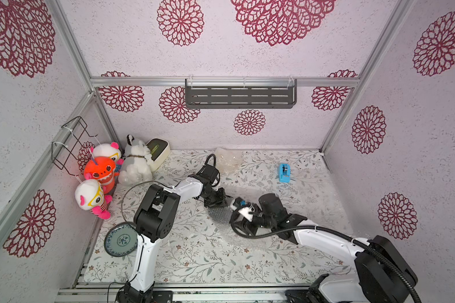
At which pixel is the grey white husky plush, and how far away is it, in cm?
(136, 169), 100.3 cm
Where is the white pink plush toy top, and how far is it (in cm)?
(112, 150), 96.0 cm
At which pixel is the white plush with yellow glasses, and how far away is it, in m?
(90, 195), 0.819 m
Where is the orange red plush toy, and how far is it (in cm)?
(101, 169), 90.7 cm
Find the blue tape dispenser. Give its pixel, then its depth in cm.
(285, 170), 110.4 cm
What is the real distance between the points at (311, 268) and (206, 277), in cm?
41.1
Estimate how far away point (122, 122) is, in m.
1.127
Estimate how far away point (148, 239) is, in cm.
58.4
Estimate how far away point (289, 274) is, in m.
0.821
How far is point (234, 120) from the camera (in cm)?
114.6
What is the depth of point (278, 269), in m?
0.830
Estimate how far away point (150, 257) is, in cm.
60.3
